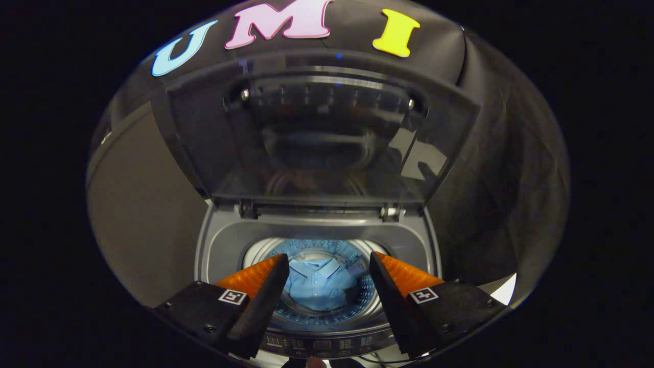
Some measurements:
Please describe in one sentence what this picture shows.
A wide-angle view shows a two-fingered gripper positioned over an open top-loading washing machine with blue material inside its drum, in front of a dark backdrop bearing colourful letters.
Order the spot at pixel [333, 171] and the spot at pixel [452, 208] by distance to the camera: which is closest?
The spot at pixel [333, 171]
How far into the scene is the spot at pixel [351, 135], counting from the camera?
Approximately 17.2 cm
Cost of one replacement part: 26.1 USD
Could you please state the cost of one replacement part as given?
The cost of one replacement part is 26.1 USD.
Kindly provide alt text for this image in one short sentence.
A gripper reaches towards an open top-loading washing machine.
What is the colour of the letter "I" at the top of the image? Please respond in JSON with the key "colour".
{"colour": "yellow"}
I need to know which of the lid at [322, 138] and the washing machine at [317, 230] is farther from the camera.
The washing machine
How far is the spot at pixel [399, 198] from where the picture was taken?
Approximately 26.0 cm
